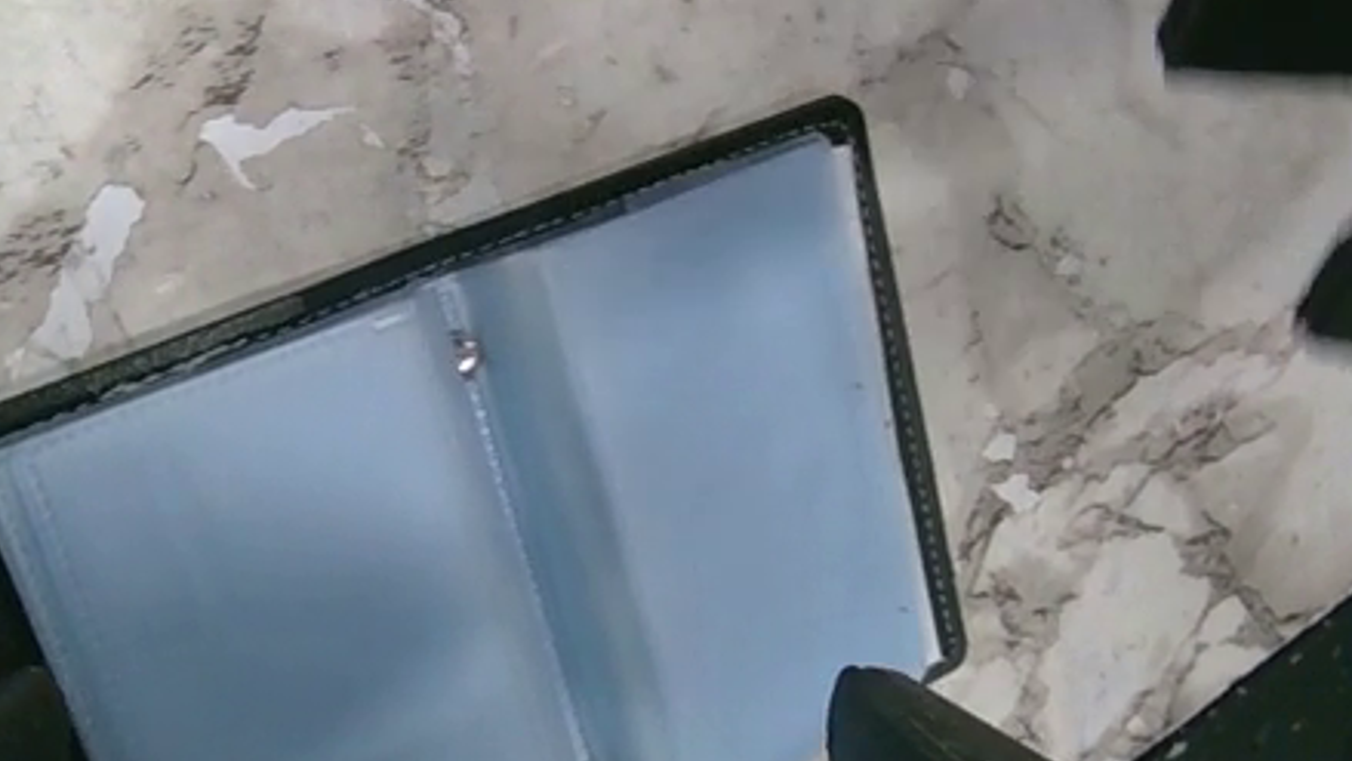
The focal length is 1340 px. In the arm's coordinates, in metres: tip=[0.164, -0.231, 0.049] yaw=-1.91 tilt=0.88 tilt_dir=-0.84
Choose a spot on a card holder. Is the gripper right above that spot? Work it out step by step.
Card holder: at (448, 553)
Where the gripper would land: (336, 646)
Error right in the picture ≈ 0.017 m
Error up in the picture ≈ 0.011 m
Picture right, in the arm's axes = (cos(yaw), sin(yaw)) = (cos(-1.91), sin(-1.91)) = (-0.333, -0.943)
Picture up, in the arm's axes = (-sin(yaw), cos(yaw)) = (0.943, -0.333)
Move = error right × picture right + error up × picture up = 0.017 × (-0.333, -0.943) + 0.011 × (0.943, -0.333) = (0.005, -0.020) m
New position = tip + move = (0.164, -0.231) + (0.005, -0.020) = (0.169, -0.251) m
Length of the move = √(0.005² + (-0.020)²) = 0.021 m
Lined up (within 0.02 m)? 0.021 ≥ 0.02, so no
